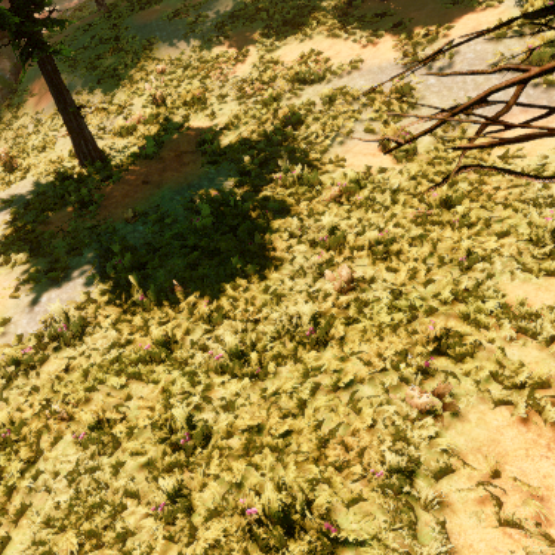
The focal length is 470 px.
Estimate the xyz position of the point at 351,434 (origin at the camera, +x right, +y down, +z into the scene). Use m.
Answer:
(0.78, 1.74, 5.37)

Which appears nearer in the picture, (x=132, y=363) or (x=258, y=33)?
(x=132, y=363)

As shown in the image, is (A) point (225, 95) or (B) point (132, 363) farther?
(A) point (225, 95)

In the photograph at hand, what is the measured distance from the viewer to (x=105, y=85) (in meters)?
16.4

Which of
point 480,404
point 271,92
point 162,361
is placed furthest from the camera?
point 271,92

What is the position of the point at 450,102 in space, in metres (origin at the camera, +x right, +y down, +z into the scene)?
(3.68, -3.80, 11.04)

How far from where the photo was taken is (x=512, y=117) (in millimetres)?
10241

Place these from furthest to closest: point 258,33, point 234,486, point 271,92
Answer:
point 258,33 > point 271,92 > point 234,486

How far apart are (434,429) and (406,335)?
1413mm

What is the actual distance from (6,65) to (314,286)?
62.8 feet

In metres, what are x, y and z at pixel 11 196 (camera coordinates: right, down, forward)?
(-7.33, -2.23, 12.14)

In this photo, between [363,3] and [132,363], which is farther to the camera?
[363,3]

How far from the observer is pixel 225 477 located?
4.96 meters

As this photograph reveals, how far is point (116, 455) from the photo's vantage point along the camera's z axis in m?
5.33

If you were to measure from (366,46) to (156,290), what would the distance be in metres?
9.50

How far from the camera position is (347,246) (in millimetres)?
8199

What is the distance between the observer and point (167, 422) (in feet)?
18.1

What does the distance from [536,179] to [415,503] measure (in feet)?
11.5

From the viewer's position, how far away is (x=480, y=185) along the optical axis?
355 inches

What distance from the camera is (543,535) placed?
4360 millimetres

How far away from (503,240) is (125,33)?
16.7 meters

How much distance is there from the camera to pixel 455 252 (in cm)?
784

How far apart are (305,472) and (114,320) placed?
3979 mm
